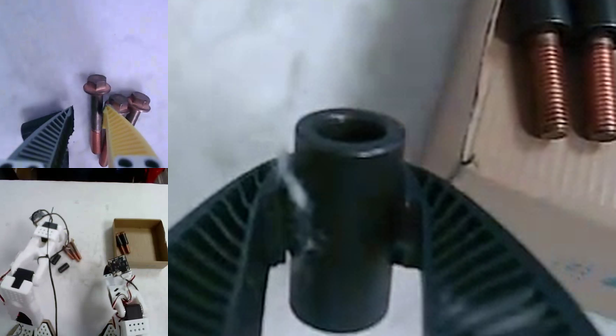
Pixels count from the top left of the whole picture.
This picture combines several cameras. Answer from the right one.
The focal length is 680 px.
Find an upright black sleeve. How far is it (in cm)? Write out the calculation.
Pixel: (345, 227)
Edge pixels: (347, 108), (350, 331)
Apparent span = √((350 − 347)² + (331 − 108)²) = 223 px
Physical span ≈ 4.2 cm
Distance = focal length × physical span / apparent span = 680 × 4.2 / 223 = 12.8 cm
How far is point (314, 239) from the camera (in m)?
0.122
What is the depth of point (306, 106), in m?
0.197
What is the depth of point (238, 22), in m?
0.205
